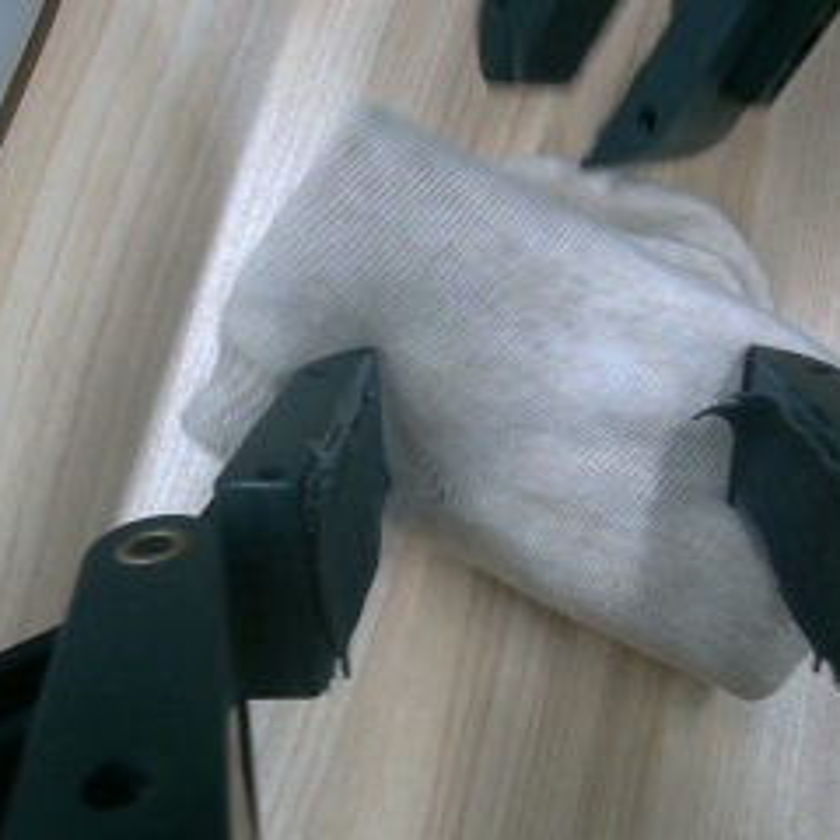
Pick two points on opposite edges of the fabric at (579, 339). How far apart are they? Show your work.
Actual span ~ 6.1 cm
Edges: (476, 563), (650, 188)
Apparent span = sqrt((650 - 476)**2 + (563 - 188)**2) = 413 px
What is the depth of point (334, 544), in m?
0.077
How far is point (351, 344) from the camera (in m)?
0.097
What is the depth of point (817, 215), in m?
0.138
